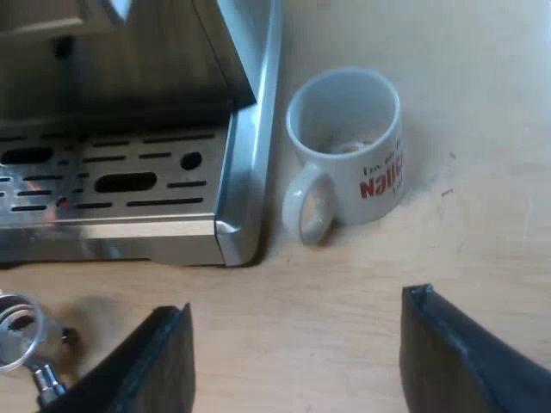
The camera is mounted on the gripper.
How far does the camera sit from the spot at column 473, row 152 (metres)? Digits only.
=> 0.446
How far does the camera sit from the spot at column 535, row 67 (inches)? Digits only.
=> 18.8
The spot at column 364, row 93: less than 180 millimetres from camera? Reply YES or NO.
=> NO
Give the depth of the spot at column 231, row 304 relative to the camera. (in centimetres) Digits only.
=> 42.7
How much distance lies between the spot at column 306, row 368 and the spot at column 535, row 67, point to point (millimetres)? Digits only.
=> 335
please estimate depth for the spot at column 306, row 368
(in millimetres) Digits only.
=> 387
